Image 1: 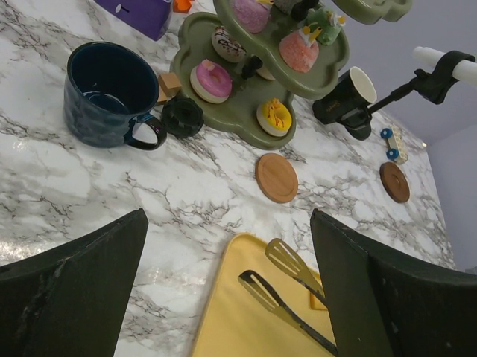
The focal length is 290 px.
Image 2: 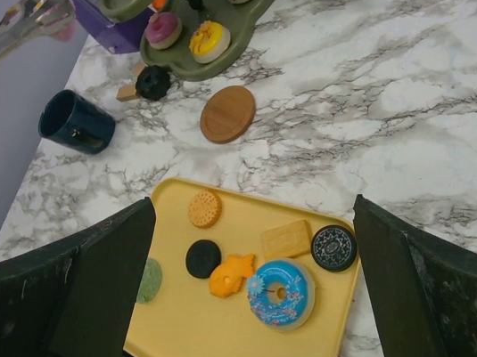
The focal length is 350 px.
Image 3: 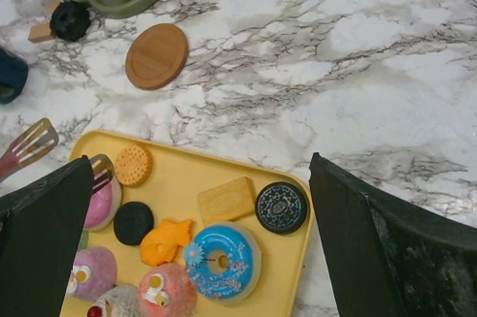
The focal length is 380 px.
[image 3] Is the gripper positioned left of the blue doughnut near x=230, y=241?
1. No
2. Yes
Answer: 2
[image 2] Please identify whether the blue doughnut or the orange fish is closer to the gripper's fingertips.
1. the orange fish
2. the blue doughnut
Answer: 2
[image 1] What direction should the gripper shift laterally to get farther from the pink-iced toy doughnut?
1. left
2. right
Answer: 2
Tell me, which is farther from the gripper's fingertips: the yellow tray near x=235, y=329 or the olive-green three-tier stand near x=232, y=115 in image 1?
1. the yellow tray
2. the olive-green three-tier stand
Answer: 2
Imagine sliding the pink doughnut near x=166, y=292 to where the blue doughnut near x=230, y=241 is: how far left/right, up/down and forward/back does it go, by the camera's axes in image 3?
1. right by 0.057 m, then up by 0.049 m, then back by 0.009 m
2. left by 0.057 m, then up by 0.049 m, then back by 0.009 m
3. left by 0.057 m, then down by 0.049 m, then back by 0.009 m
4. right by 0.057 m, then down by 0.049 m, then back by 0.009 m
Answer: 1
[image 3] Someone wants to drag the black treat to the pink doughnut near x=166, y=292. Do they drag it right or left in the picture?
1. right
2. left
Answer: 2
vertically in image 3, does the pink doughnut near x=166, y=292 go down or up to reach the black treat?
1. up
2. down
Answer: 1
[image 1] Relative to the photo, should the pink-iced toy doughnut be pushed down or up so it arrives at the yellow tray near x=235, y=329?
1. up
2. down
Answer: 2
